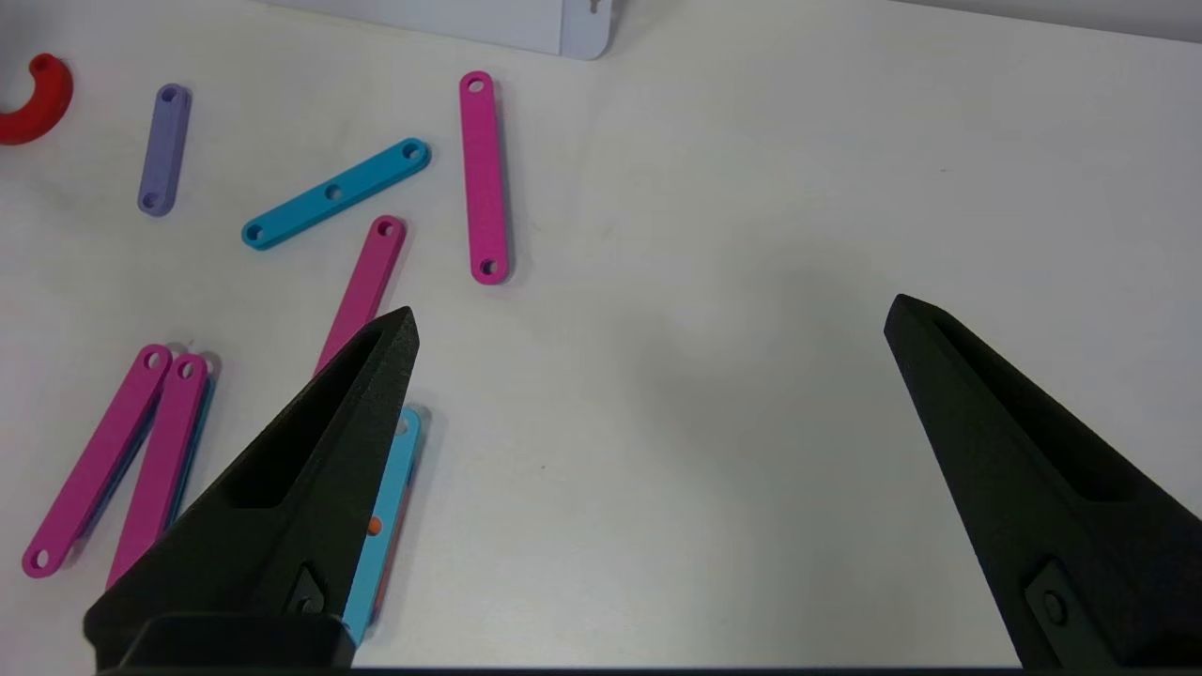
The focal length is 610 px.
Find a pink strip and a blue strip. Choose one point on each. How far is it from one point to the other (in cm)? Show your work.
Pink strip: at (77, 503), depth ≈ 31.7 cm
Blue strip: at (402, 161), depth ≈ 34.9 cm
Gap across the image ≈ 24.7 cm
Depth gap = 34.9 − 31.7 = 3.2 cm
Straight-line distance = √(gap across the image² + depth gap²) = √(24.7² + 3.2²) = 24.9 cm
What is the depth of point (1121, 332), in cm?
30.0
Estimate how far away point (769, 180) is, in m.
0.335
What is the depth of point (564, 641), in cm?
28.9
